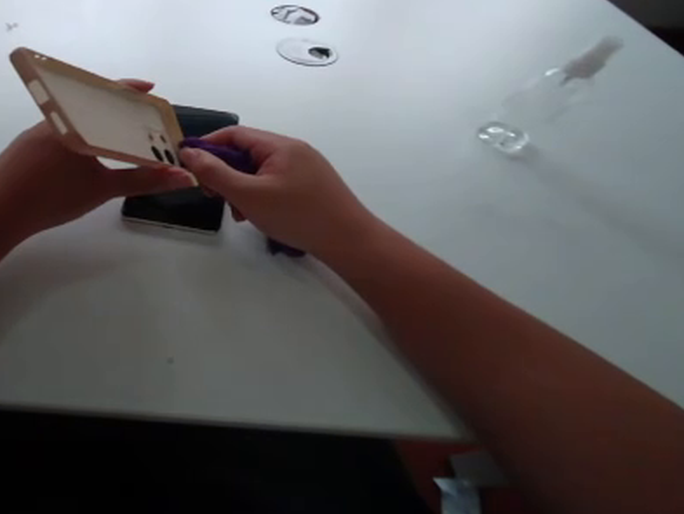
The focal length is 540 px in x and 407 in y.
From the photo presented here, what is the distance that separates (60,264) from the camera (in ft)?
1.101

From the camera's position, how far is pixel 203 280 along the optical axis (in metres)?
0.372

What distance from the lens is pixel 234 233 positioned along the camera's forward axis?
405 mm

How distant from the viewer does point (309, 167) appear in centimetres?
34.4

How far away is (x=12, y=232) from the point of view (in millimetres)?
280
